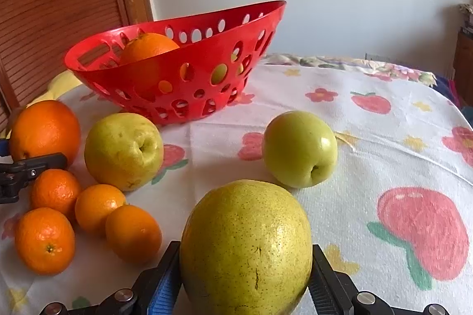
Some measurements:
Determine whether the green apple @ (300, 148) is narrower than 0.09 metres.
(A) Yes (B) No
(A)
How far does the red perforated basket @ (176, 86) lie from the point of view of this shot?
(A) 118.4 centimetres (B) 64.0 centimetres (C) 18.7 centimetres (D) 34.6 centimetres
(C)
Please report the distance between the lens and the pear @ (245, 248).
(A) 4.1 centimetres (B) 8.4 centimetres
(B)
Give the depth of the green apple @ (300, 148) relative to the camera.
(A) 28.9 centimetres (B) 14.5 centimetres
(B)
